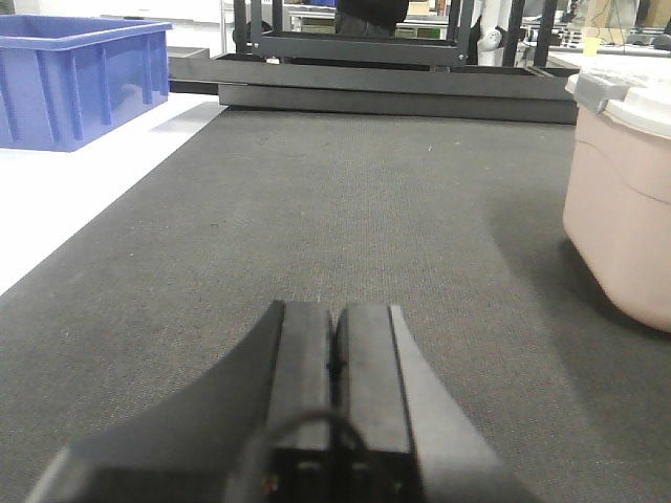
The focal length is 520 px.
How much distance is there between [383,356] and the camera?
93mm

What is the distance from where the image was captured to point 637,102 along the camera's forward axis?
0.345 meters

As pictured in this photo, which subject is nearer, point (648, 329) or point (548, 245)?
point (648, 329)

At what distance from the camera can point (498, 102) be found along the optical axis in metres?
0.967

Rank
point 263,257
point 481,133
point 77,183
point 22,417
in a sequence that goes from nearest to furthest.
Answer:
point 22,417 → point 263,257 → point 77,183 → point 481,133

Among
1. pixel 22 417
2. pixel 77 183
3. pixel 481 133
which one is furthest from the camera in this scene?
pixel 481 133

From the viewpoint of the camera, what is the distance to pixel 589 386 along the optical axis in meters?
0.321

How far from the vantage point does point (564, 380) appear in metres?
0.324

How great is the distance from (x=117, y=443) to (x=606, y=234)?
0.397m

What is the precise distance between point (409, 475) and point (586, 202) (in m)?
0.421

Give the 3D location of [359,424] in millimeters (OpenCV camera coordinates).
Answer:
(5, 28, 75)

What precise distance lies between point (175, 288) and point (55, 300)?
0.087m

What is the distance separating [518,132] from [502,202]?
1.138 ft

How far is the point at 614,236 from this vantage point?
36.8 cm

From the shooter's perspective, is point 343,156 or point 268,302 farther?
point 343,156

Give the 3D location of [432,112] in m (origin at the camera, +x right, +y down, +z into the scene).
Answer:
(0.206, -0.223, 0.993)

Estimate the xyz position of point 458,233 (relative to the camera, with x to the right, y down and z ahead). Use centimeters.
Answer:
(13.5, 0.4, 52.2)

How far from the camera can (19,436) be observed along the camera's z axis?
0.274 metres

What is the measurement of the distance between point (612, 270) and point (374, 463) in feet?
1.185

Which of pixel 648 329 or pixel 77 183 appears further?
pixel 77 183

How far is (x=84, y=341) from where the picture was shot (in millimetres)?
347

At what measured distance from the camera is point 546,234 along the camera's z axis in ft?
1.716

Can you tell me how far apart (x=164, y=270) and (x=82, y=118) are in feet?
1.574
